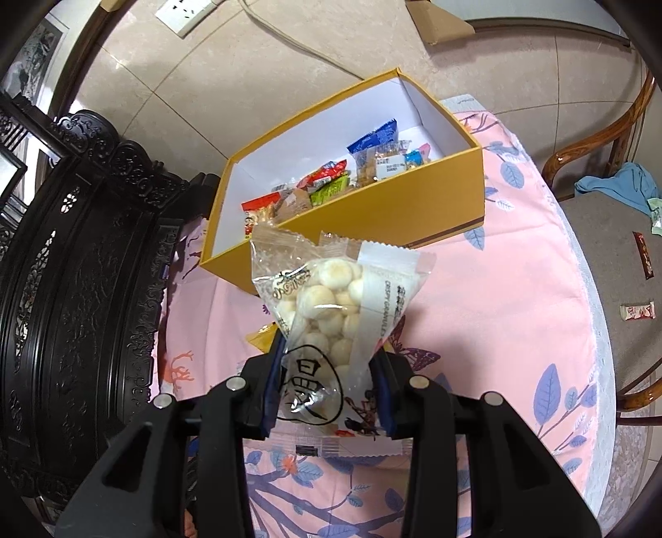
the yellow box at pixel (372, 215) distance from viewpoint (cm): 23.0
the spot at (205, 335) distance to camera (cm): 41.7
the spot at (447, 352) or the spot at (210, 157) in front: spot at (447, 352)
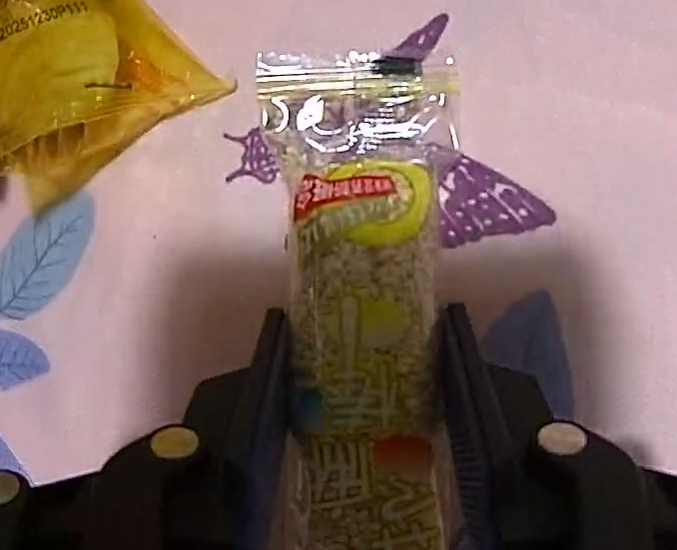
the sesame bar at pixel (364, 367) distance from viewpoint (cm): 10.3
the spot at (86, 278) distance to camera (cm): 15.5
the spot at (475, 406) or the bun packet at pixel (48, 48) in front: spot at (475, 406)
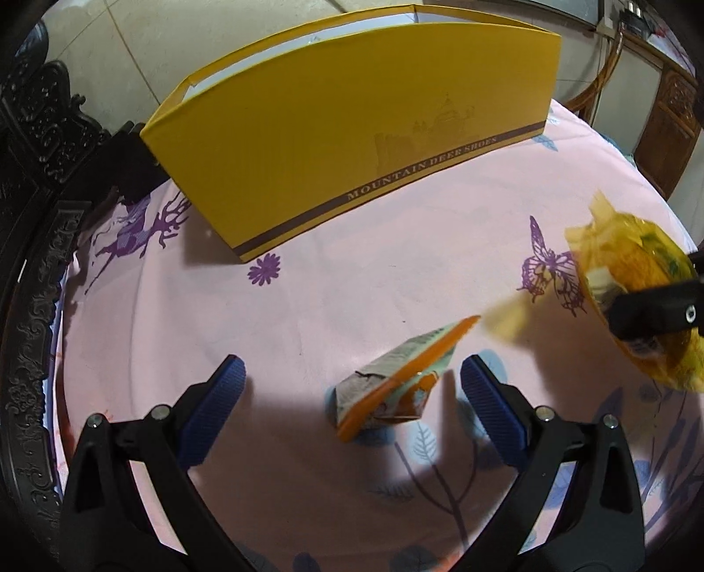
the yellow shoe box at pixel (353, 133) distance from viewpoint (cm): 14.2
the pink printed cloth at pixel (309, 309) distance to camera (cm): 16.2
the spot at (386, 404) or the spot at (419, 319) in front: spot at (386, 404)
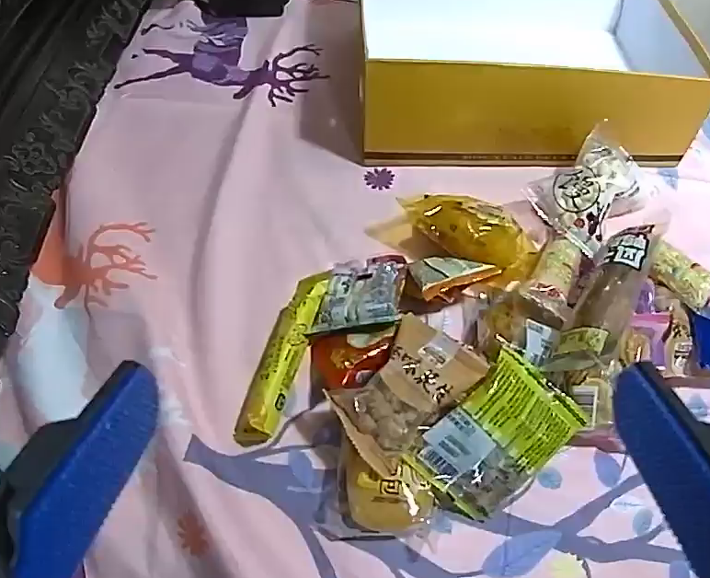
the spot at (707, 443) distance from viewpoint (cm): 7.9
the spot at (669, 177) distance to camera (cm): 49.7
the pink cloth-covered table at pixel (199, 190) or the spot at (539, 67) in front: spot at (539, 67)
